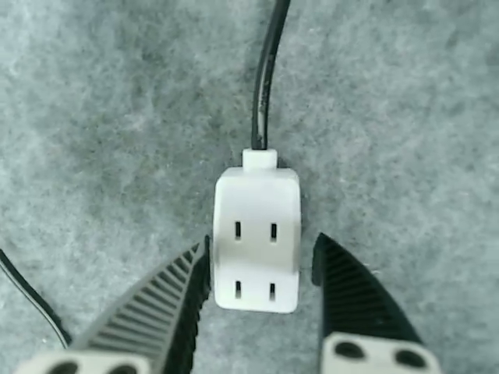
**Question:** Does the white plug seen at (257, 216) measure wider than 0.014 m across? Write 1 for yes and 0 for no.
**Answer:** 1

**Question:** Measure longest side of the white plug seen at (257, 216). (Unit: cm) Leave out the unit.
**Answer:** 5.4

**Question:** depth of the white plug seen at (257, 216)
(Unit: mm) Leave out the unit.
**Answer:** 115

